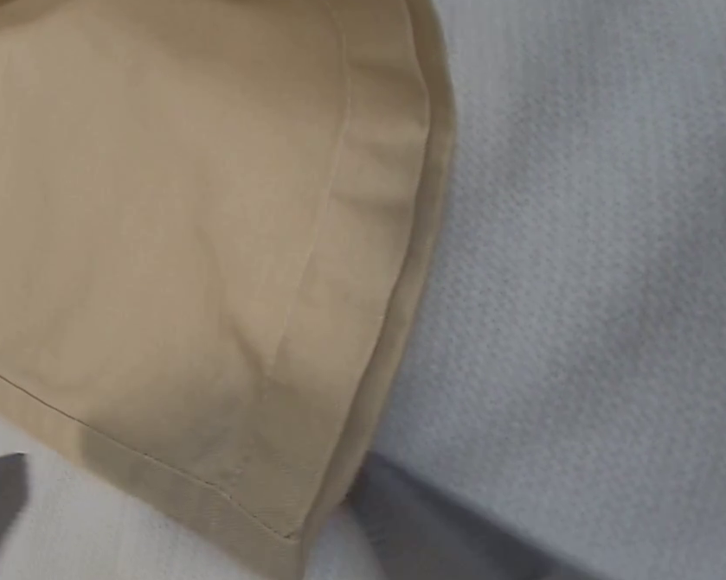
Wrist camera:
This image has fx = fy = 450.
What is the depth value of the spot at pixel (430, 39)? Answer in a sentence.
Answer: I'd say 0.09 meters.
Tell me the distance between the camera and the spot at pixel (235, 428). Tell me briefly.
Answer: Approximately 0.10 meters.
How far from the camera would you say the spot at pixel (118, 514) is? Tell me briefly.
Answer: Somewhere near 0.10 meters.
Depth-wise, which is further back, the spot at pixel (19, 15) or the spot at pixel (521, 457)? Answer in a sentence.
Answer: My answer is the spot at pixel (19, 15).
the depth at the spot at pixel (384, 362)? Tell me briefly.
Answer: About 0.09 meters from the camera.
In this picture, how far from the camera is the spot at pixel (410, 420)? Tell me briefly.
Answer: Around 0.09 meters.
Compute the norm of the vector from the spot at pixel (384, 362) to the spot at pixel (521, 457). Tell me briefly.
Answer: 0.03 meters
